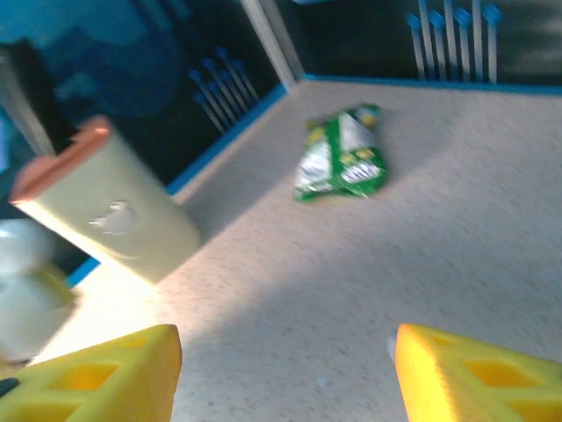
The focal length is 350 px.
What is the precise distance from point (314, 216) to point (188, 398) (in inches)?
9.93

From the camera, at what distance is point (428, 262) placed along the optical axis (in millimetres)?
337

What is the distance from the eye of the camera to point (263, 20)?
2.277ft

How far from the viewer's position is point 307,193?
1.535 ft

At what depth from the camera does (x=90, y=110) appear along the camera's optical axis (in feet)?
1.899

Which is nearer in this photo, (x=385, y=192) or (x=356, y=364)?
(x=356, y=364)

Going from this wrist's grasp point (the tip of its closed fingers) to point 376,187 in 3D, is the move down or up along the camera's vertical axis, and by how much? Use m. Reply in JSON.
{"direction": "up", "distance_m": 0.067}

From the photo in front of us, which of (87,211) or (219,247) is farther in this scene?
(219,247)

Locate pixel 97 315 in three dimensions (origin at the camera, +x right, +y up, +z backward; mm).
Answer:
(-279, -151, -514)

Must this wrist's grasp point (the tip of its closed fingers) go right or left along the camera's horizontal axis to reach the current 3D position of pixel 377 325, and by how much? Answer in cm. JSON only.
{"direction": "right", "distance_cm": 8.7}

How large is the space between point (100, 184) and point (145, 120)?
28.2 centimetres

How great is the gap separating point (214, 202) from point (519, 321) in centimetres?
44.0

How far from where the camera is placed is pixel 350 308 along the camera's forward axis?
341mm

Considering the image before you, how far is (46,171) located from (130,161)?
9.7 centimetres

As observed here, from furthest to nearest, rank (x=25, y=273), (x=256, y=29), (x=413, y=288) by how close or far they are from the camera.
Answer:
1. (x=256, y=29)
2. (x=413, y=288)
3. (x=25, y=273)

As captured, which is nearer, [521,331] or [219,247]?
[521,331]

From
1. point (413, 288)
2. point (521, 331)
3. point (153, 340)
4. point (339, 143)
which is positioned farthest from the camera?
point (339, 143)

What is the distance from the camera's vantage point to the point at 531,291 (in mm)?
280

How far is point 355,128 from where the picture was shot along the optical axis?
457 millimetres

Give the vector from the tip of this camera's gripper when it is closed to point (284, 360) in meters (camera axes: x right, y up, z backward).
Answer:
(0.000, -0.108, -0.243)

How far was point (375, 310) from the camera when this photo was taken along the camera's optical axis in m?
0.328

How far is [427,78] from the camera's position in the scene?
1.823 ft

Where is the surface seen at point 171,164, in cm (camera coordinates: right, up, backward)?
(-22.4, 10.1, -69.6)

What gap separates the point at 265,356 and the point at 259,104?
1.912 feet

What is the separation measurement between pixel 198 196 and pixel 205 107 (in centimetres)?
20.8

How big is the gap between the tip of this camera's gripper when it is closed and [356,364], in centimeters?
24.1

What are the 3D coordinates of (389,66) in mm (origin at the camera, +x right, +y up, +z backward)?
(186, 258, -595)
